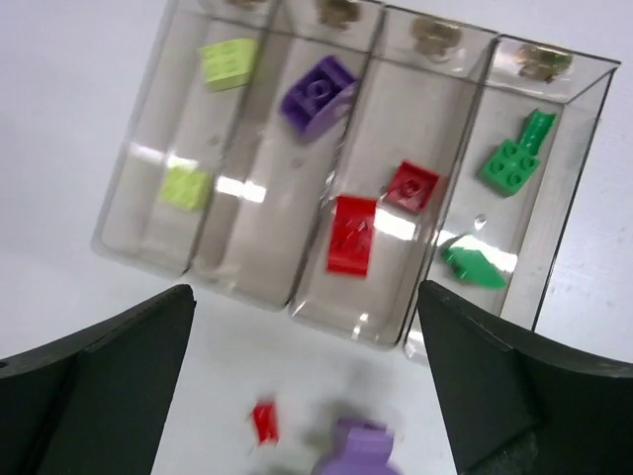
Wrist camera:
<question>If a robot misplaced the pale yellow-green brick at (185, 188) onto the green brick at (510, 167)'s location, which direction in the image fixes it, left or right?</question>
<answer>left</answer>
<question>In a sideways sweep starting at the far right edge of the camera view, does the gripper line up with the pale yellow-green brick at (185, 188) before or after its current spot?</question>
<answer>after</answer>
<question>Does moving the green brick at (510, 167) a short way to the right in the image take it farther from the small red lego at (411, 187)?</question>
<answer>yes</answer>
